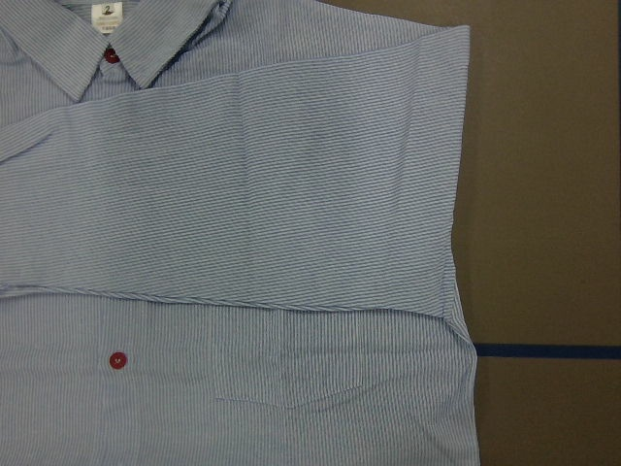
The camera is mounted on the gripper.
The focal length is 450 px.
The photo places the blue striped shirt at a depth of 349mm.
